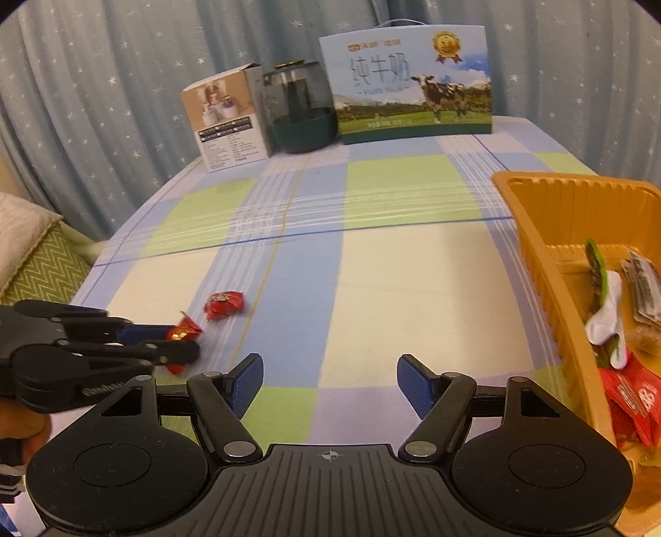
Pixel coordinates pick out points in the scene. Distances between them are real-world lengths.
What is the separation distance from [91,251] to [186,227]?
87.9 cm

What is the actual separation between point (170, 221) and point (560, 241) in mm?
522

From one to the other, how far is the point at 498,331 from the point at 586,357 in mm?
95

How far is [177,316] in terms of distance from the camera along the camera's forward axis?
0.28m

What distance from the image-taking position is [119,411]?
6.6 cm

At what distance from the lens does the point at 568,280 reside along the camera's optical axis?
20.7 centimetres

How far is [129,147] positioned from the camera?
29.22 inches

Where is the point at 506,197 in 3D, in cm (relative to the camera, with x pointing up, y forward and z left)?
(6.7, 20.0, -13.4)

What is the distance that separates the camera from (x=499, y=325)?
201 mm

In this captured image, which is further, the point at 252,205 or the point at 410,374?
the point at 252,205

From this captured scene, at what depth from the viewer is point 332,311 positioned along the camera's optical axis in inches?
9.69

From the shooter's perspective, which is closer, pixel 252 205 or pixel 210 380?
pixel 210 380

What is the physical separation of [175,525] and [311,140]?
552mm

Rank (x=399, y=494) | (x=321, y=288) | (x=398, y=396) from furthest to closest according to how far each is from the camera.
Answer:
(x=321, y=288), (x=398, y=396), (x=399, y=494)

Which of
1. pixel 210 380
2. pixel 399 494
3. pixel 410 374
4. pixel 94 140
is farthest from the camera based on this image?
pixel 94 140

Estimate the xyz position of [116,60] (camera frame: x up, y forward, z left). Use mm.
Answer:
(647, 544, 613)

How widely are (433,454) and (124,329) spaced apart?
0.24 metres

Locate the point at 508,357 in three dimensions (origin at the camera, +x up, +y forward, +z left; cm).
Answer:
(-4.9, 18.2, -12.1)

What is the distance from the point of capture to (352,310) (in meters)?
0.24

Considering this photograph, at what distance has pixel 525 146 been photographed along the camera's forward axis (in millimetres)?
398

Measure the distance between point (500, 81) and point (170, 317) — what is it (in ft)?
2.57

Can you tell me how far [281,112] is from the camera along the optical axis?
0.48m

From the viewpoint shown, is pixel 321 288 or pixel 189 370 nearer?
pixel 189 370
